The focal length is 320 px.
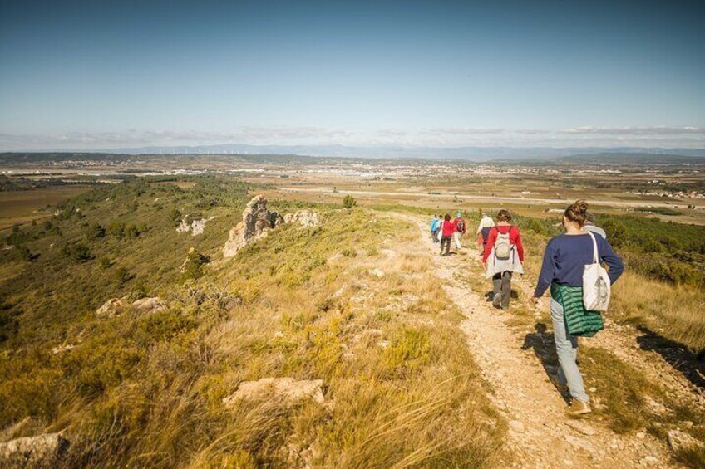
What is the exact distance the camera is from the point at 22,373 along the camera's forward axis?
3678 mm

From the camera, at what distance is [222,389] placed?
3.68 m

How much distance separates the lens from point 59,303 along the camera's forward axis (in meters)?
40.8

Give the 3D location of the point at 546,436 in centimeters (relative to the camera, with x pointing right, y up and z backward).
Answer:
(229, -238, -376)

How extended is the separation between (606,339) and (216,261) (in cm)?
4076

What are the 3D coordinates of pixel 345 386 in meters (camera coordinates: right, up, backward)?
(-0.09, -1.89, -3.95)

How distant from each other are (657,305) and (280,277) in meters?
11.5

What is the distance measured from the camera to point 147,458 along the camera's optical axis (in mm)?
2701

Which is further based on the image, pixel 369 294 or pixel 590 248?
pixel 369 294

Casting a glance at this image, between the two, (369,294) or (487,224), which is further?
(487,224)

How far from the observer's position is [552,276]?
14.4 ft

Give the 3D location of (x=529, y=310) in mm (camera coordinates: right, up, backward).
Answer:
(4436, -1900, -8000)

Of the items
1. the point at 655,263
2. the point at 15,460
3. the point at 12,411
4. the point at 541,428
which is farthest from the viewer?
the point at 655,263

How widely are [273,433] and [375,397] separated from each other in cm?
123

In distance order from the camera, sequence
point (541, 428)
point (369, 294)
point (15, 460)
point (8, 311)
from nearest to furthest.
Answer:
point (15, 460), point (541, 428), point (369, 294), point (8, 311)

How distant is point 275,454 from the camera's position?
303 centimetres

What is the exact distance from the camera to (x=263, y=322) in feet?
21.2

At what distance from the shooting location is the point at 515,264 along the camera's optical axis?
761 cm

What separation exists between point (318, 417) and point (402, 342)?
221cm

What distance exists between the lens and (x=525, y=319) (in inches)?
293

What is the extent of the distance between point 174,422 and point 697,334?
9029mm

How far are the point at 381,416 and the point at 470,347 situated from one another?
3.32 m
